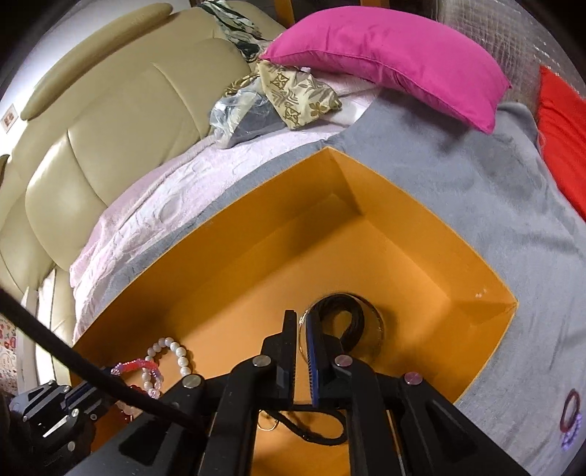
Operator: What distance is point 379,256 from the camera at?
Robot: That's 19.1 cm.
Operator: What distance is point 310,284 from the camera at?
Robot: That's 19.0 cm.
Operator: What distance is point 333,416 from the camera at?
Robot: That's 13.1 cm.
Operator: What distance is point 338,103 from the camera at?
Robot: That's 32.2 cm.
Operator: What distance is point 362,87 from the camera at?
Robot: That's 29.6 cm.
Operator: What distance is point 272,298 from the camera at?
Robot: That's 19.0 cm.
